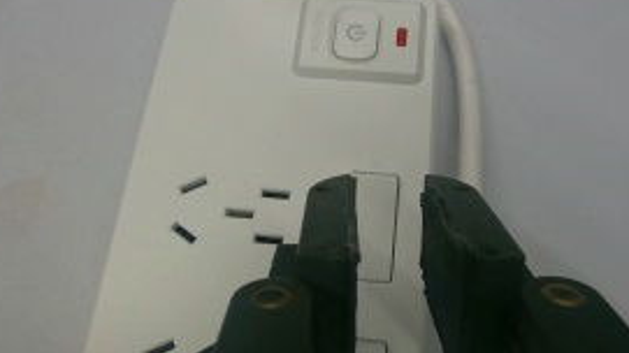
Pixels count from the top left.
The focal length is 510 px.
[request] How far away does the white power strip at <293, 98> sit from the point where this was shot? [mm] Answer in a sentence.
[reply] The white power strip at <293, 98> is at a depth of 148 mm.
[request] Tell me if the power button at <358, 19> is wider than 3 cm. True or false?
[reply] false
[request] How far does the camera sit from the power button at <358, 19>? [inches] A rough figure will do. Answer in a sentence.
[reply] Along the camera's viewing axis, the power button at <358, 19> is 6 in out.
